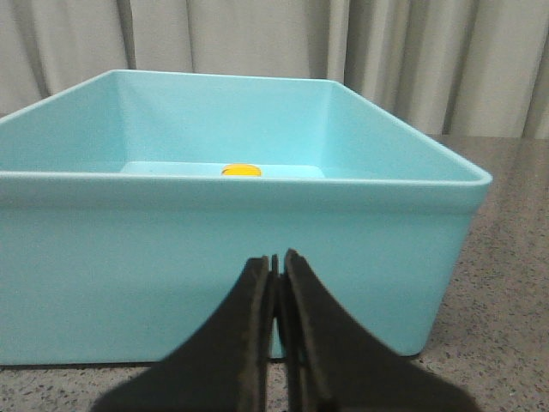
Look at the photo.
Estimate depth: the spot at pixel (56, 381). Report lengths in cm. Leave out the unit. 19.4
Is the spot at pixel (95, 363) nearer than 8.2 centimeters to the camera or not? no
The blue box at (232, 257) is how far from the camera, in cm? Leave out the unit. 18.1
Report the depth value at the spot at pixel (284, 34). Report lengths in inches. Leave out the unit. 24.6
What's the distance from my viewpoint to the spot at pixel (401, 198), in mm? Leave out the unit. 175
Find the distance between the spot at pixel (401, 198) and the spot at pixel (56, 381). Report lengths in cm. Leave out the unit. 17.5
